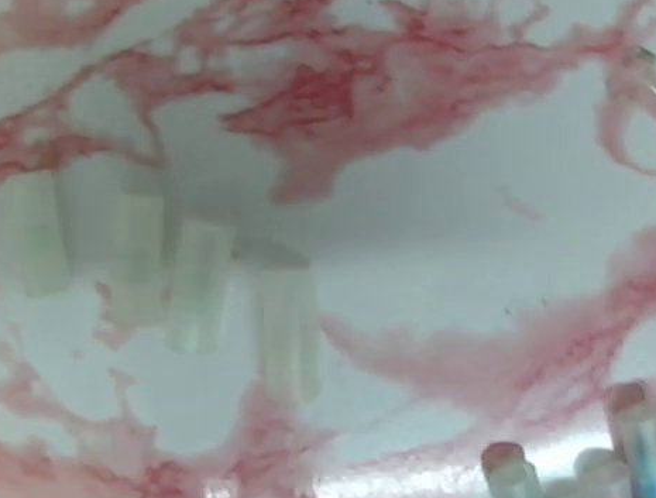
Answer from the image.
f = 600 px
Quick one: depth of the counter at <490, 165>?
16.5 cm.
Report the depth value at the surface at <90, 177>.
16.6 cm.
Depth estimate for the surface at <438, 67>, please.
16.2 cm.
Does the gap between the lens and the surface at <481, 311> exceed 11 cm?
Yes.
